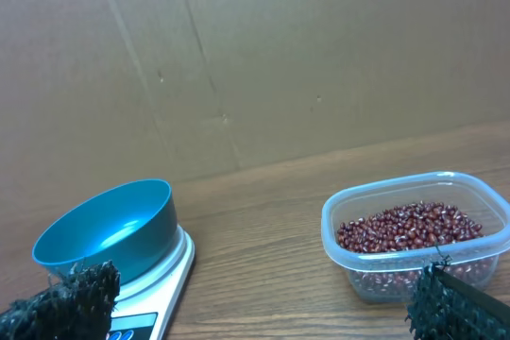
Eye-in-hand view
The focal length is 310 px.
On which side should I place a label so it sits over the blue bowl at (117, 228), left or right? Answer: left
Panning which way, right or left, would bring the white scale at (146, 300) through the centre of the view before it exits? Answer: left
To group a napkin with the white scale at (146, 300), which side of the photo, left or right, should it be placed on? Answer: left
